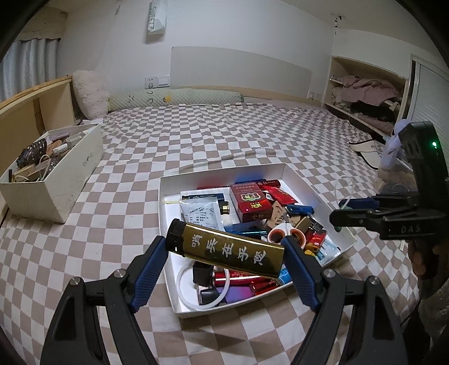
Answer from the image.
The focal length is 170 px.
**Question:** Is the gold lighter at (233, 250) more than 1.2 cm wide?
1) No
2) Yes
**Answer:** 2

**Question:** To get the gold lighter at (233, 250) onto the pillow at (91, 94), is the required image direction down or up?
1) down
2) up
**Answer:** 2

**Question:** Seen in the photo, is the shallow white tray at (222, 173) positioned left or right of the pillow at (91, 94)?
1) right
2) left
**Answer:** 1

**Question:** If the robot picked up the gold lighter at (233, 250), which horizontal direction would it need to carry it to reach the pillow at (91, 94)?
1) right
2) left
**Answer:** 2

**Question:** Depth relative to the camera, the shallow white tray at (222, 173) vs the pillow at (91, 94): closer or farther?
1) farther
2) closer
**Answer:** 2

